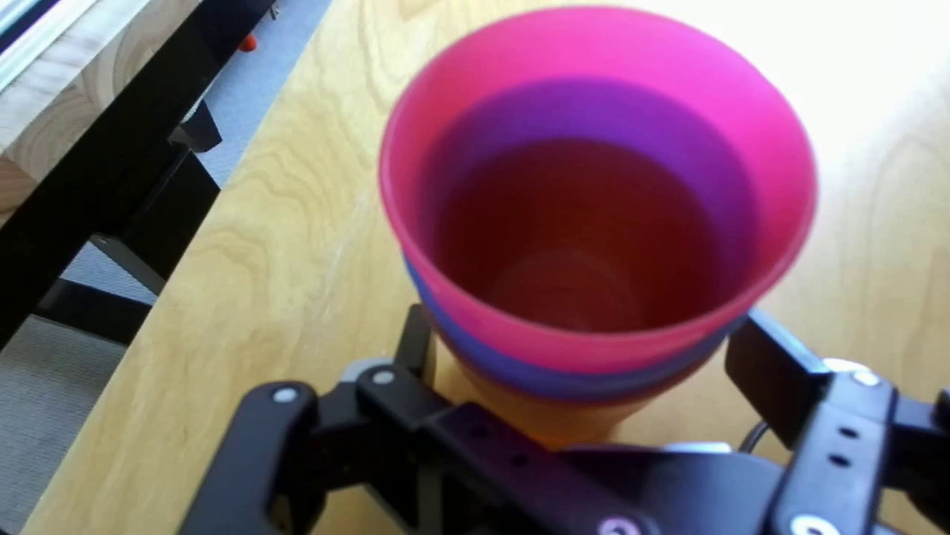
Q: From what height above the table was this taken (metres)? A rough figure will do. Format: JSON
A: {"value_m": 0.19}
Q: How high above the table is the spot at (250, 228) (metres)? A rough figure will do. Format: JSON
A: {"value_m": 0.00}
